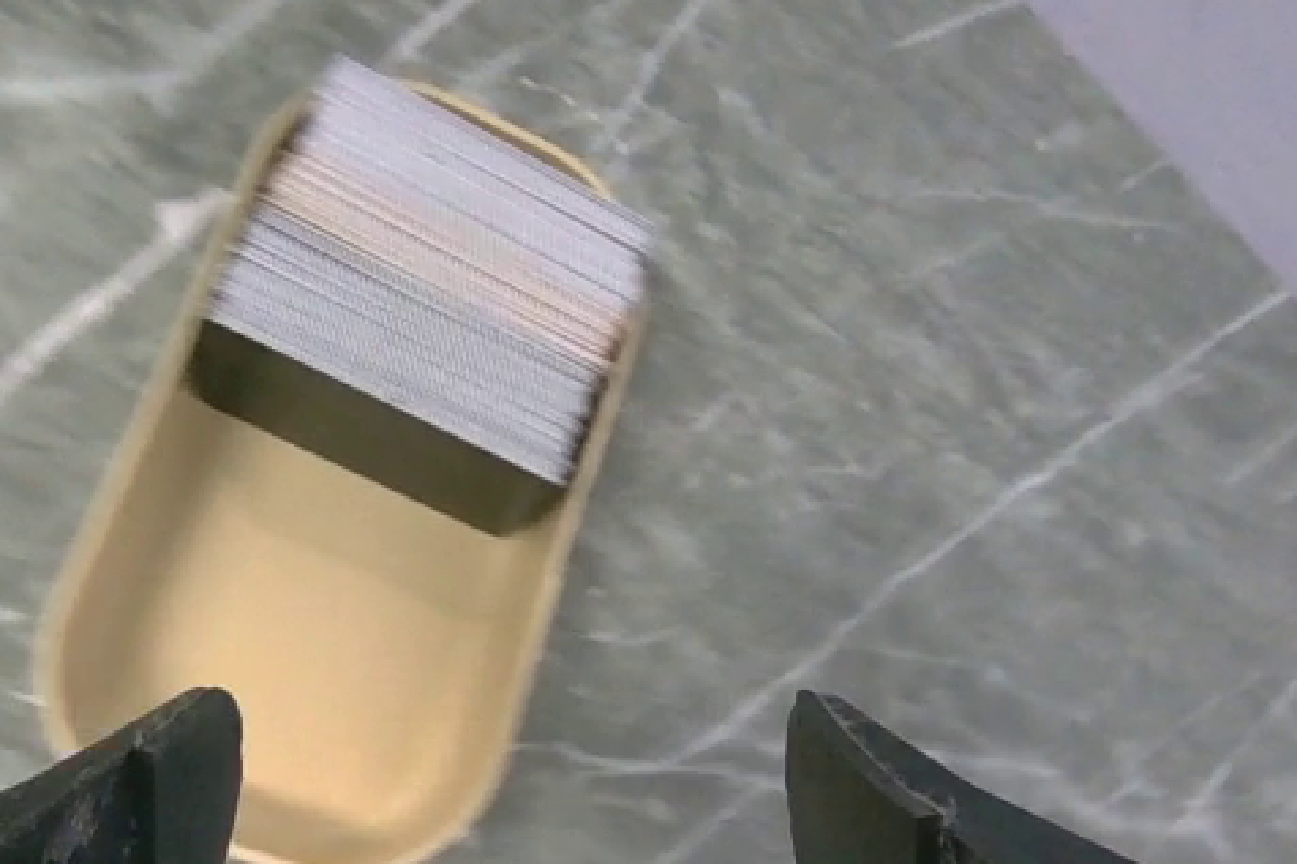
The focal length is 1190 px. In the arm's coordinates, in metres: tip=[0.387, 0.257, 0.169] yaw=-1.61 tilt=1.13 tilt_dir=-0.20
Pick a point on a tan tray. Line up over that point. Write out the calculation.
Tan tray: pixel (320, 587)
Going straight down, the gripper lands at: (332, 780)
Error right in the picture ≈ -0.006 m
Error up in the picture ≈ 0.048 m
Picture right, in the arm's axes = (cos(yaw), sin(yaw)) = (cos(-1.61), sin(-1.61)) = (-0.039, -0.999)
Picture up, in the arm's axes = (-sin(yaw), cos(yaw)) = (0.999, -0.039)
Move = error right * picture right + error up * picture up = -0.006 * (-0.039, -0.999) + 0.048 * (0.999, -0.039) = (0.048, 0.004) m
Target = tip + move = (0.387, 0.257) + (0.048, 0.004) = (0.435, 0.261) m
Length of the move = sqrt(0.048^2 + 0.004^2) = 0.048 m
Already lined up (within 0.02 m)? 0.048 >= 0.02, so no
